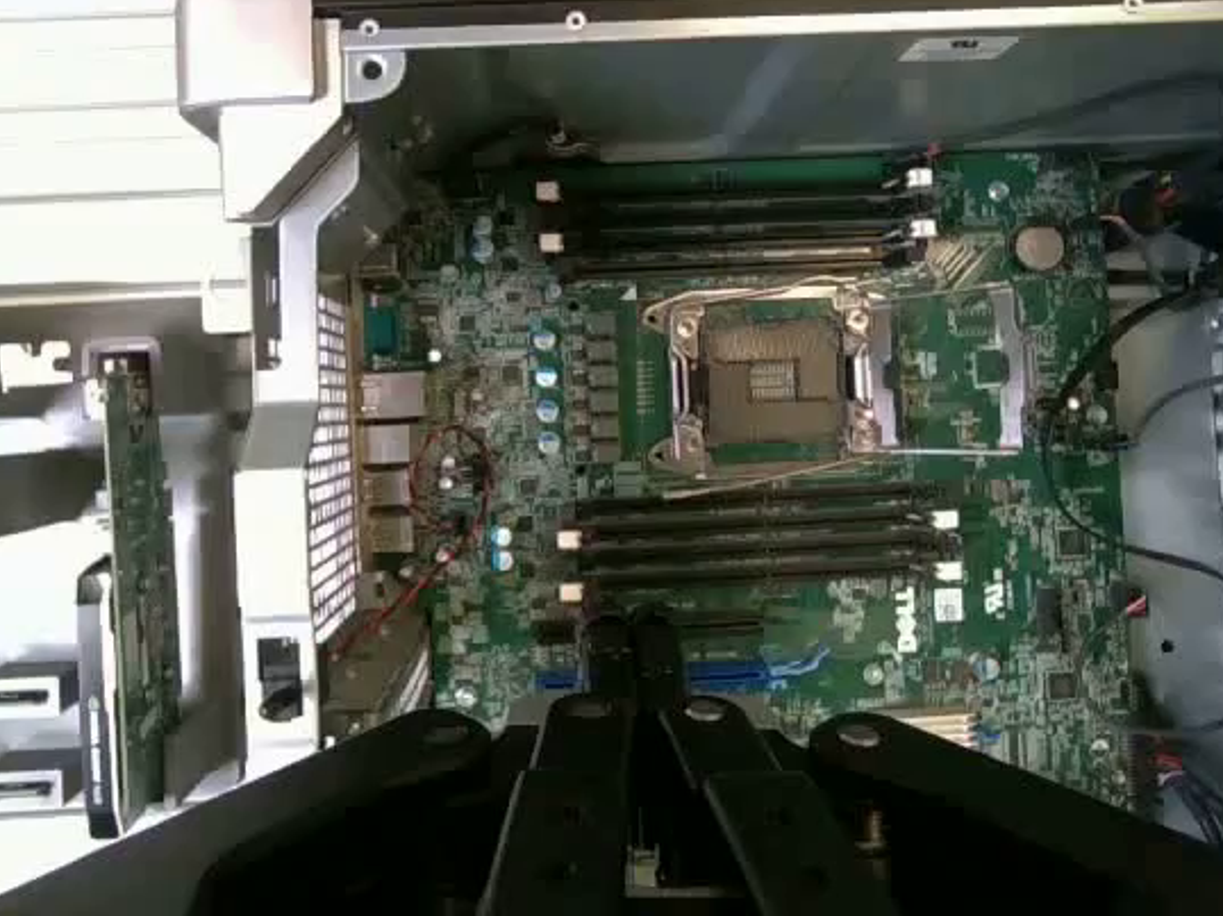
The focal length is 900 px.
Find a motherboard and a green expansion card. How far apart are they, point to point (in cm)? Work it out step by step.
Motherboard: at (733, 394), depth ≈ 36.3 cm
Green expansion card: at (126, 592), depth ≈ 30.3 cm
Difference across the image ≈ 22.8 cm
Depth difference = 36.3 - 30.3 = 6.0 cm
Distance = √(difference across the image² + depth difference²) = √(22.8² + 6.0²) = 23.6 cm
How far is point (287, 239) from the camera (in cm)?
22.9
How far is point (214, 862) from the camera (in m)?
0.08
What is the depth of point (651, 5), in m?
0.22
